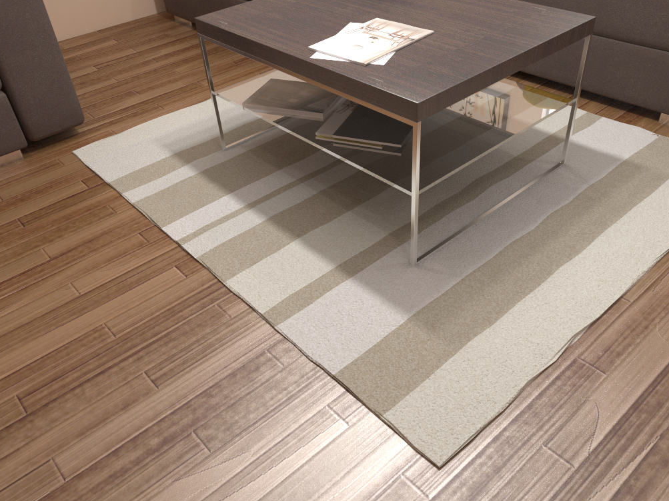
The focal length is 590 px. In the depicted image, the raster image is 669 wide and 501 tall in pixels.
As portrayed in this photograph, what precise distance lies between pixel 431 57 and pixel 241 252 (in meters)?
0.86

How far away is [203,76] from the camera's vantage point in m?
3.20

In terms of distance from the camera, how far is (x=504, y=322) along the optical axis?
1.66 metres

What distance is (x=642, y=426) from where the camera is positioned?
1.38 m

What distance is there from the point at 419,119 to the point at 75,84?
242 cm

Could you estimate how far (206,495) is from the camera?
1.31m

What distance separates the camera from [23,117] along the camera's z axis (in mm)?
2518

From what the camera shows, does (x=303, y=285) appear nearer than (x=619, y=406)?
No

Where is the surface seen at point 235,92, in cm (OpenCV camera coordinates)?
(-39, -63, 235)

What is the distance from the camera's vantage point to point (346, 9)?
2.15m

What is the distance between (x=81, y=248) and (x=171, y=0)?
7.98 ft

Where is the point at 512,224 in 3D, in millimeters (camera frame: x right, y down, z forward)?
(604, -89, 2003)

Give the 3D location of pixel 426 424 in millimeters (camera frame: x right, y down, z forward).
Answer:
(219, 414, 1407)

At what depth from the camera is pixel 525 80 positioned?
291cm

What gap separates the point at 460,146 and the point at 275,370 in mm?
924

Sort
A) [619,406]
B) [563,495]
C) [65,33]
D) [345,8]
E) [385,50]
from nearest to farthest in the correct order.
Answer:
[563,495], [619,406], [385,50], [345,8], [65,33]

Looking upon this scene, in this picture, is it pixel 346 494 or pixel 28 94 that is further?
pixel 28 94

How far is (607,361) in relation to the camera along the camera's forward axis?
1.53 meters

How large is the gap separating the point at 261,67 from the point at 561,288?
7.10ft

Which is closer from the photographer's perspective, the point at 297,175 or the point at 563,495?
the point at 563,495

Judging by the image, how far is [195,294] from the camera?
1837mm

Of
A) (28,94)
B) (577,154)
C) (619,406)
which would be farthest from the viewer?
(28,94)

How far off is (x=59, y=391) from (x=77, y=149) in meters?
1.40
